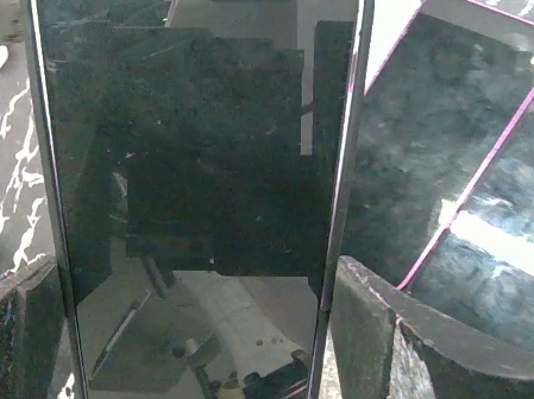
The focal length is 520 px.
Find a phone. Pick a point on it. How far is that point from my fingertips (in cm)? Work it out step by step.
Where the fingertips would meet: pixel (198, 267), depth: about 14.9 cm
Phone: pixel (201, 21), depth: about 10.7 cm
Ahead = object depth - fingertip depth = 10.7 - 14.9 = -4.2 cm
Right of the fingertips: about 0.3 cm
Down from the fingertips: about -5.6 cm
Distance = sqrt(ahead^2 + right^2 + down^2) = sqrt((-4.2)^2 + 0.3^2 + (-5.6)^2) = 7.0 cm
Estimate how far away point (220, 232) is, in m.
0.13
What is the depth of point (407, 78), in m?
0.26
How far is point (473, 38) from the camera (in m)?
0.25
